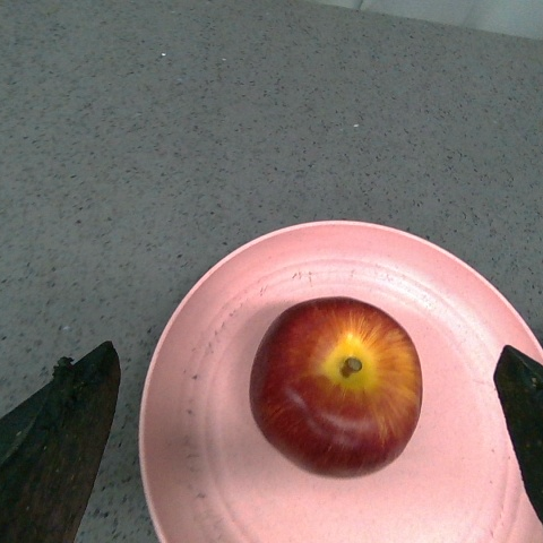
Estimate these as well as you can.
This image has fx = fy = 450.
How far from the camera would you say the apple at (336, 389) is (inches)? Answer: ~7.1 inches
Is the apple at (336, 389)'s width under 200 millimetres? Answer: Yep
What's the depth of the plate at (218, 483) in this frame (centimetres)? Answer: ~22.4 centimetres
